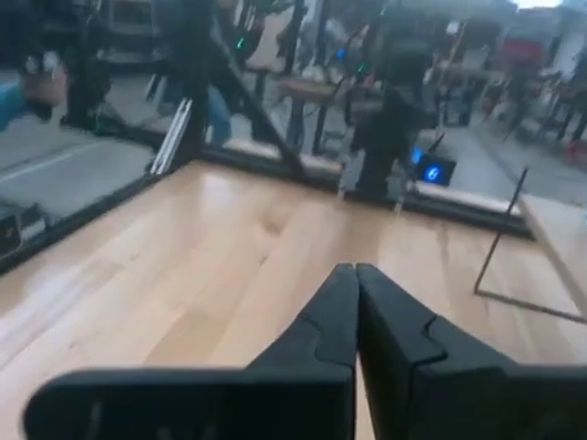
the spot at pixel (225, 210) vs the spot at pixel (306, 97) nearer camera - the spot at pixel (225, 210)
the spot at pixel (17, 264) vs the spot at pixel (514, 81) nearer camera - the spot at pixel (17, 264)
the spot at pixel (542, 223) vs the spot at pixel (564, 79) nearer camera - the spot at pixel (542, 223)
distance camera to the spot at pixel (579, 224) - 40.8cm
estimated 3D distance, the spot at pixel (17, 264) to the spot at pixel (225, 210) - 27.2cm
